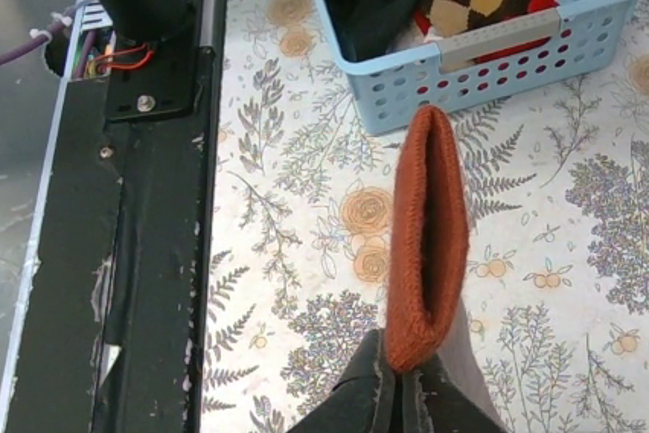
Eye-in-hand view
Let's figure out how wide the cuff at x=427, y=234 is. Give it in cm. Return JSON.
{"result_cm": 1.5}
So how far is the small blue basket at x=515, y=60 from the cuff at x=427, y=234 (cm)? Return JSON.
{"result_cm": 35.7}
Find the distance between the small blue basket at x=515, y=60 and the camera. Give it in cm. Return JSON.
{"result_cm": 45.3}
